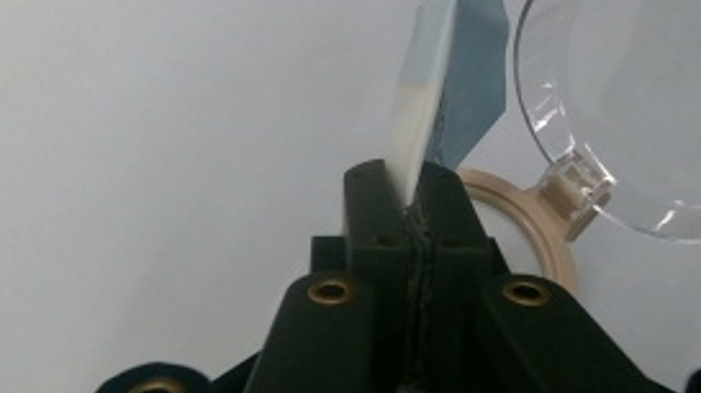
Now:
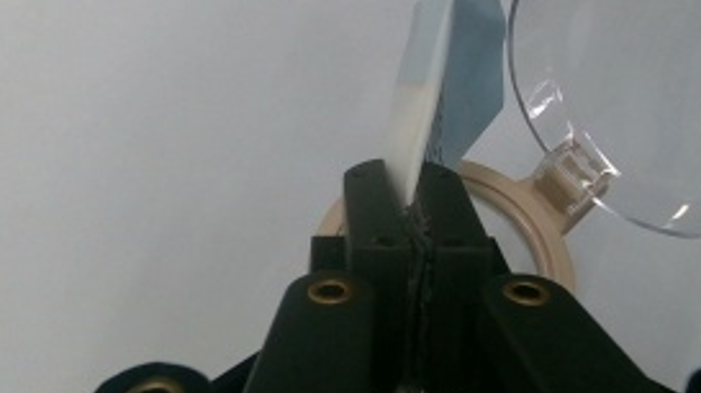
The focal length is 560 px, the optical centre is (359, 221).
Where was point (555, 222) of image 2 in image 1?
[559, 227]
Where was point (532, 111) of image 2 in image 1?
[537, 124]
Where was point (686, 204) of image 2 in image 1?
[677, 210]
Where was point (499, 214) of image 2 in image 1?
[506, 220]
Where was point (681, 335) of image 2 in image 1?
[686, 339]
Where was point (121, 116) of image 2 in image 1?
[154, 128]
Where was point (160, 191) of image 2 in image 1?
[189, 198]
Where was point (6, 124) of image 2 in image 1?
[47, 135]
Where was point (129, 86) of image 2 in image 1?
[161, 99]
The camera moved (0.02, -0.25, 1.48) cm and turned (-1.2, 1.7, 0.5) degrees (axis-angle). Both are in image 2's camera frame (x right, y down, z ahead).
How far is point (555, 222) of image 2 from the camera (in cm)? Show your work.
In image 1: (559, 227)
Lens distortion: small
Without the rotation = (559, 227) rotated by (1.2, -1.7, -0.5) degrees = (540, 214)
Parallax in x = 540 - 555 = -15 px
Pixels from centre = 540 - 359 = 181 px
Depth = (focal length × move right - pixels from centre × move ahead) / parallax = (560 × 0.02 - 181 × 1.48) / (-15) = (11.2 - 267.88) / (-15) = -256.68 / (-15) = 17.1 cm
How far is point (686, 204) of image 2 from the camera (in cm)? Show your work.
In image 1: (677, 210)
Lens distortion: small
Without the rotation = (677, 210) rotated by (1.2, -1.7, -0.5) degrees = (655, 196)
Parallax in x = 655 - 686 = -31 px
Pixels from centre = 655 - 359 = 296 px
Depth = (focal length × move right - pixels from centre × move ahead) / parallax = (560 × 0.02 - 296 × 1.48) / (-31) = (11.2 - 438.08) / (-31) = -426.88 / (-31) = 13.8 cm
